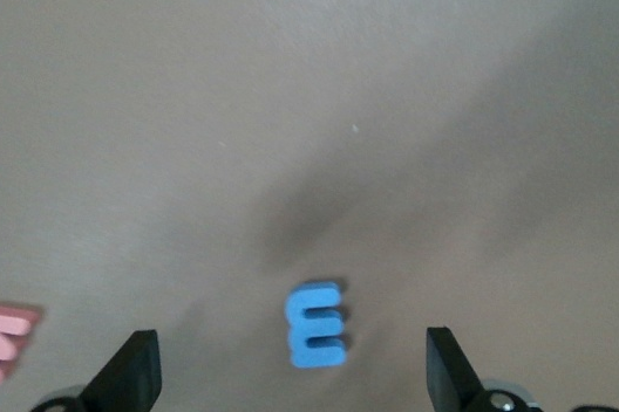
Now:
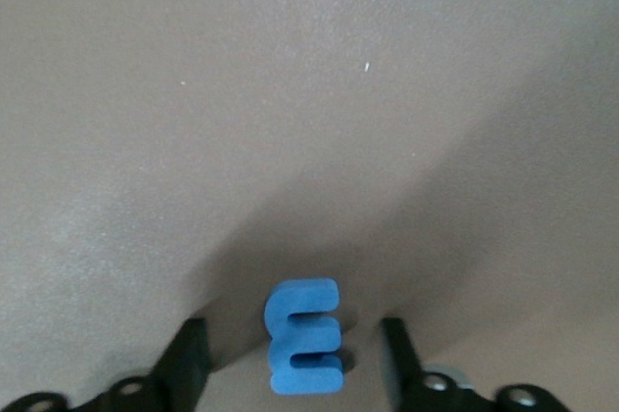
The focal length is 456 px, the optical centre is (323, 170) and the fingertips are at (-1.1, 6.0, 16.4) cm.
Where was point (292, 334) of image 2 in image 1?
[306, 324]
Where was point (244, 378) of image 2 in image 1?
[270, 356]
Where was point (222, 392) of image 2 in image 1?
[253, 368]
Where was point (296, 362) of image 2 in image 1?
[309, 343]
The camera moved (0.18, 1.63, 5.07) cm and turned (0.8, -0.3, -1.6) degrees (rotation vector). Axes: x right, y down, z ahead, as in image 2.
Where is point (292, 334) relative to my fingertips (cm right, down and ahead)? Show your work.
Same point in image 1: (306, 324)
Lens distortion: small
Corrected for the turn = (306, 324) rotated by (-0.8, 0.3, 1.6) degrees = (304, 331)
Parallax in x = 304 - 292 = 12 px
Pixels from centre = 304 - 323 = -19 px
Depth = (focal length * move right - pixels from centre * move ahead) / parallax = (456 * 0.18 - (-19) * 5.07) / 12 = (82.08 - (-96.33)) / 12 = 178.41 / 12 = 14.9 cm
Right of the camera = (x - centre x) * depth / focal length = (292 - 323) * 14.9 / 456 = -1.0 cm
Down from the camera = (y - centre y) * depth / focal length = (334 - 170) * 14.9 / 456 = 5.4 cm
Offset = (right, down, depth) - fingertips = (-1.0, 5.4, 14.9) - (-1.1, 6.0, 16.4) = (0.1, -0.6, -1.5) cm
If I closed now, would that point be between the fingertips? yes
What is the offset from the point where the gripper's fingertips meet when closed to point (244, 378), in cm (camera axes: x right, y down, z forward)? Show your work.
Same point in image 1: (270, 356)
Lens distortion: small
Corrected for the turn = (270, 356) rotated by (-0.8, 0.3, 1.6) degrees = (267, 362)
Parallax in x = 267 - 244 = 23 px
Pixels from centre = 267 - 323 = -56 px
Depth = (focal length * move right - pixels from centre * move ahead) / parallax = (456 * 0.18 - (-56) * 5.07) / 23 = (82.08 - (-283.92)) / 23 = 366 / 23 = 15.9 cm
Right of the camera = (x - centre x) * depth / focal length = (244 - 323) * 15.9 / 456 = -2.8 cm
Down from the camera = (y - centre y) * depth / focal length = (378 - 170) * 15.9 / 456 = 7.3 cm
Offset = (right, down, depth) - fingertips = (-2.8, 7.3, 15.9) - (-1.1, 6.0, 16.4) = (-1.7, 1.3, -0.5) cm
If I closed now, would that point be between the fingertips? maybe
